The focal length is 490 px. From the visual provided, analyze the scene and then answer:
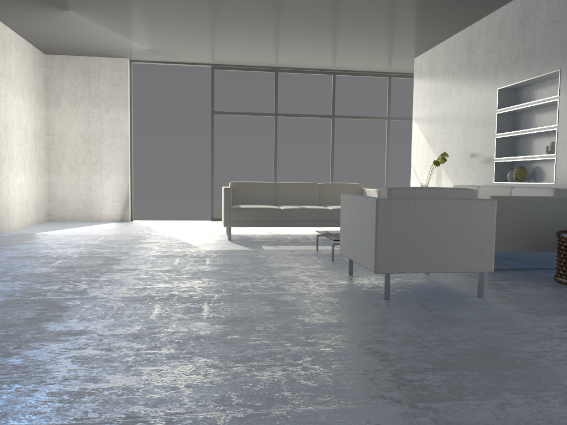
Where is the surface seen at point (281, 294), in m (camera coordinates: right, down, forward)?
(-0.01, 0.50, 2.98)

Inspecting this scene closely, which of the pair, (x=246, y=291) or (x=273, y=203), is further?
(x=273, y=203)

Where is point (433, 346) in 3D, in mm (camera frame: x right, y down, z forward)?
(637, 567, 2082)

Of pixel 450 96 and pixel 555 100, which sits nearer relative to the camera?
pixel 555 100

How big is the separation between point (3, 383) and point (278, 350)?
0.99 metres

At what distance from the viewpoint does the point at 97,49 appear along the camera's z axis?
22.9ft

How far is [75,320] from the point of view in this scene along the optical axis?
2.38 metres

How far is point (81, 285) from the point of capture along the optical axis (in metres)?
3.15

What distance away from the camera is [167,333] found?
2203 mm

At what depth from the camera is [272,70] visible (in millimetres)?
7966

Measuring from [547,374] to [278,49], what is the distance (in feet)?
19.4

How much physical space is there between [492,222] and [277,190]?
3.50 m

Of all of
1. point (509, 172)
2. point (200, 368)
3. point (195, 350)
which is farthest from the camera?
point (509, 172)

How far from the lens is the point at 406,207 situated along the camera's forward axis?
2842 mm

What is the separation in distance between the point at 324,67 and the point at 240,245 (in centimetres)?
400

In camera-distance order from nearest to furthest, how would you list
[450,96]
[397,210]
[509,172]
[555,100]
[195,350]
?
1. [195,350]
2. [397,210]
3. [555,100]
4. [509,172]
5. [450,96]

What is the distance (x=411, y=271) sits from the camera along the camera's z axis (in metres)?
2.87

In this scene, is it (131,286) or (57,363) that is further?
(131,286)

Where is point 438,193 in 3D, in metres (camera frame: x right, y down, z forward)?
(0.92, -0.11, 2.93)

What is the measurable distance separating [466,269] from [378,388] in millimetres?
1511

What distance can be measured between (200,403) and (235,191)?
4.64 meters

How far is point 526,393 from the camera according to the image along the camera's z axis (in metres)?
1.63

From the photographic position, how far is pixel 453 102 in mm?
6079
